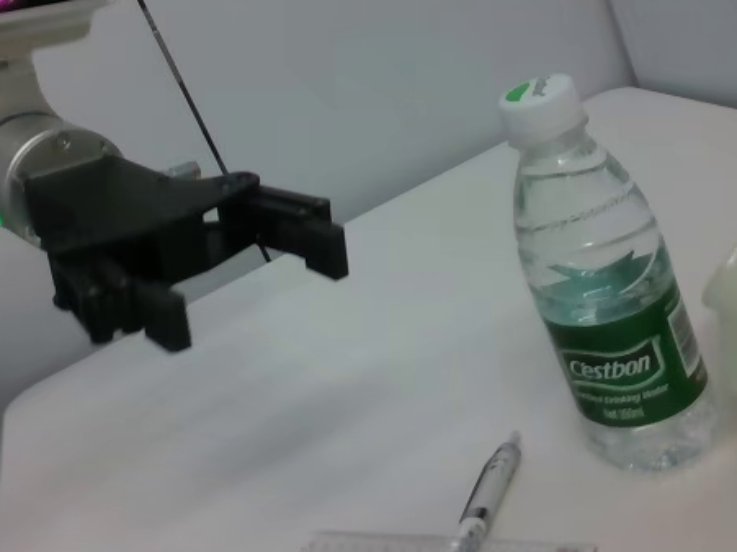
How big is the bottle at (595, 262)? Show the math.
True size ≈ 18.1 cm
Edge pixels: (528, 82), (672, 466)
Size in the image = √((672 − 528)² + (466 − 82)²) = 410 px
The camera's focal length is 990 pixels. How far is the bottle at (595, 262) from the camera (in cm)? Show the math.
Depth = focal length × true size ÷ size in the image = 990 × 18.1 ÷ 410 = 43.7 cm
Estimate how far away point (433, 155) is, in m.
0.89
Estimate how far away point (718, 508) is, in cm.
40.5
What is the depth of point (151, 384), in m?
0.72
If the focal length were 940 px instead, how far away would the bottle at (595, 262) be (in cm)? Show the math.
Depth = focal length × true size ÷ size in the image = 940 × 18.1 ÷ 410 = 41.5 cm
